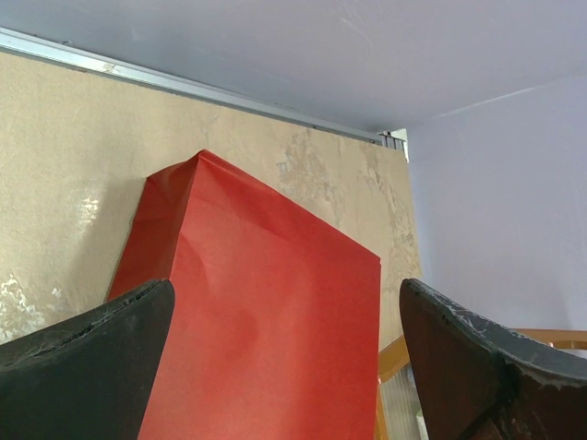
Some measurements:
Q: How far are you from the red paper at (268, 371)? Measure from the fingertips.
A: The red paper is 6.0 in away.
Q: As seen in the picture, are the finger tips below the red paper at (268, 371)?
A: No.
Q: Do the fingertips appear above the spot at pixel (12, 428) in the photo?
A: Yes.
